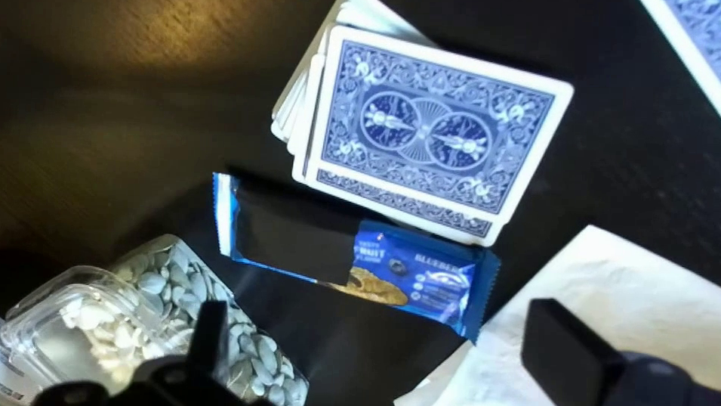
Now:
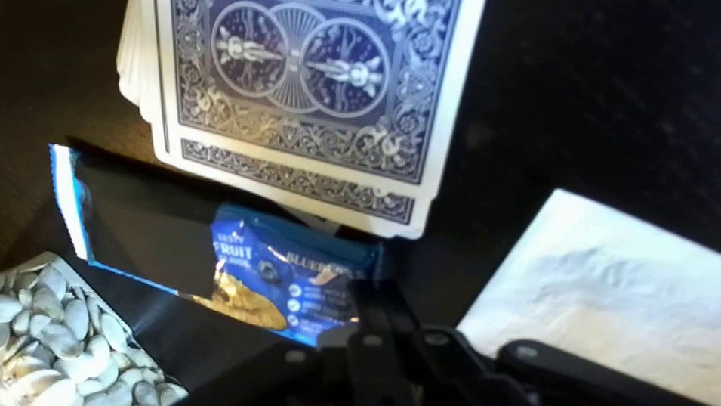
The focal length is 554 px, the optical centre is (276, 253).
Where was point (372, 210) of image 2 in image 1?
[460, 227]
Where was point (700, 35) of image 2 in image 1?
[686, 147]
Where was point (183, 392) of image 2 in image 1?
[273, 342]
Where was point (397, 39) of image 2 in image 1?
[500, 129]
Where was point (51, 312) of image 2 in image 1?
[183, 284]
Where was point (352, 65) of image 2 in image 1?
[466, 140]
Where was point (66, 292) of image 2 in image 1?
[188, 267]
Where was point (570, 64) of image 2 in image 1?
[607, 154]
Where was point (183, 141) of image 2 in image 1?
[320, 170]
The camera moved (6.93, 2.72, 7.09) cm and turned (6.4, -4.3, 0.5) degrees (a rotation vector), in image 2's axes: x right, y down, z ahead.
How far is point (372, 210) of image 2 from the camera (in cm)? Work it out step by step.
In image 1: (460, 227)
Lens distortion: small
With the camera's turn undone = (460, 227) rotated by (-6.4, 4.3, -0.5) degrees = (508, 287)
Disparity in x = 508 − 372 = 136 px
Pixels from centre = 508 − 276 = 232 px
Depth = (focal length × move right − pixels from centre × move ahead) ÷ disparity = (554 × 6.93 − 232 × 7.09) ÷ 136 = (3839.22 − 1644.88) ÷ 136 = 2194.34 ÷ 136 = 16.1 cm
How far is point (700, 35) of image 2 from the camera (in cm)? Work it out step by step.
In image 1: (686, 147)
Lens distortion: small
With the camera's turn undone = (686, 147) rotated by (-6.4, 4.3, -0.5) degrees = (746, 202)
Disparity in y = 202 − 35 = 167 px
Pixels from centre = 202 − 253 = -51 px
Depth = (focal length × move down − pixels from centre × move ahead) ÷ disparity = (554 × 2.72 − (-51) × 7.09) ÷ 167 = (1506.88 − (-361.59)) ÷ 167 = 1868.47 ÷ 167 = 11.2 cm
